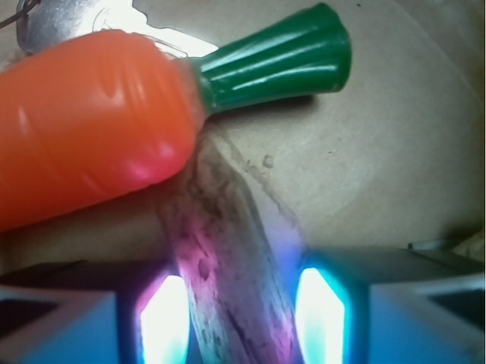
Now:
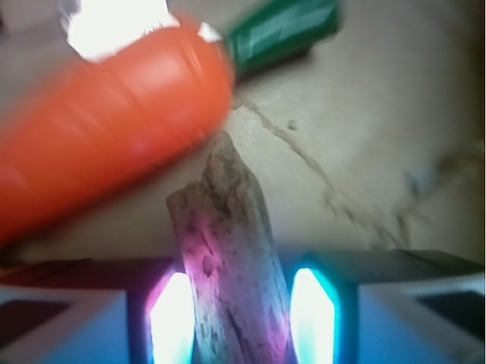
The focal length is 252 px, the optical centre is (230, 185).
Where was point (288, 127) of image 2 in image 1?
[263, 163]
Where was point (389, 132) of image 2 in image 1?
[386, 184]
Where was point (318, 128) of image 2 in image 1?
[299, 169]
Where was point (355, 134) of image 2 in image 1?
[342, 182]
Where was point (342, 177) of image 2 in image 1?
[321, 232]
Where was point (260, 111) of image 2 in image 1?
[231, 140]
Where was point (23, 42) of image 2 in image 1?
out of view
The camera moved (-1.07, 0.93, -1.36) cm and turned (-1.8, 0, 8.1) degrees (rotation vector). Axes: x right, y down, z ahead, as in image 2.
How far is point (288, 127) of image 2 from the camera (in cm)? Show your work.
Same point in image 1: (263, 163)
Lens distortion: small
Corrected for the turn = (263, 163) rotated by (1.8, 0, -8.1) degrees = (259, 151)
Disparity in x = 259 - 288 = -29 px
Pixels from centre = 259 - 230 = 29 px
Depth = (focal length * move right - pixels from centre * move ahead) / disparity = (252 * (-1.07) - 29 * (-1.36)) / (-29) = (-269.64 - (-39.44)) / (-29) = -230.2 / (-29) = 7.9 cm
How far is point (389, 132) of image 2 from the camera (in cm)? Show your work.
Same point in image 1: (386, 184)
Lens distortion: too large to triangulate
Depth by eye: about 7.8 cm
